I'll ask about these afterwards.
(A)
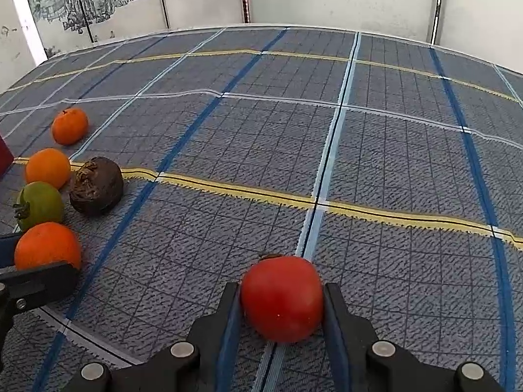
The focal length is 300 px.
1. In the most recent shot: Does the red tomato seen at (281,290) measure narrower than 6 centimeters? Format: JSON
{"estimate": true}
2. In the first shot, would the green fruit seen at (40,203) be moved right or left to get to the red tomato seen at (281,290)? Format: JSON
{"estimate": "right"}
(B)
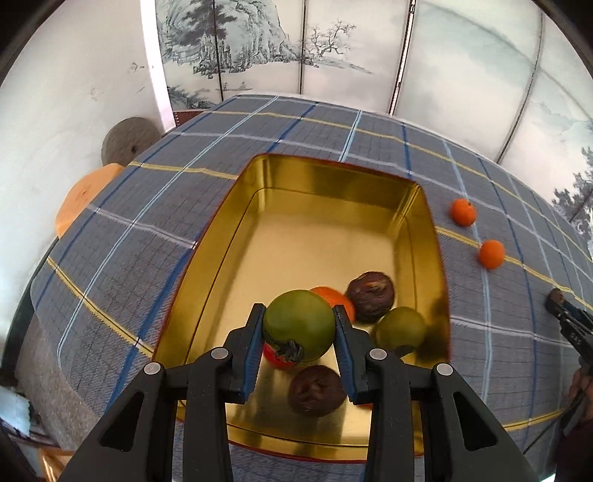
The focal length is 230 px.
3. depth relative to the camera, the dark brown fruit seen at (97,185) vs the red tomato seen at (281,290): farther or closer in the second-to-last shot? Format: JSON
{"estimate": "farther"}
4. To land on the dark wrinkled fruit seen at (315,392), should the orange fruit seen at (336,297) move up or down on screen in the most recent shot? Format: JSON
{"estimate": "down"}
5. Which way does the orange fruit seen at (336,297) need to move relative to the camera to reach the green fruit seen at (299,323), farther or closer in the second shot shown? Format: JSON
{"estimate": "closer"}
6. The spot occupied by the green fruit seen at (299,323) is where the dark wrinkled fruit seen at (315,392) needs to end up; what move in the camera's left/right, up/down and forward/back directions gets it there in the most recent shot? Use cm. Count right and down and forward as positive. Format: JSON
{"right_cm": -1.0, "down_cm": -5.5, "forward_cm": -2.6}
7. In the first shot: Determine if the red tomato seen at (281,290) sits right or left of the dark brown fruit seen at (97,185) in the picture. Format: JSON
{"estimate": "right"}
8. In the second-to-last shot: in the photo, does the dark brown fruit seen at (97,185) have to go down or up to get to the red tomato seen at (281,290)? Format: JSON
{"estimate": "down"}
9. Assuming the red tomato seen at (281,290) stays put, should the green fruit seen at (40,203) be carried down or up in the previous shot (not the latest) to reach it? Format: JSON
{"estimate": "down"}
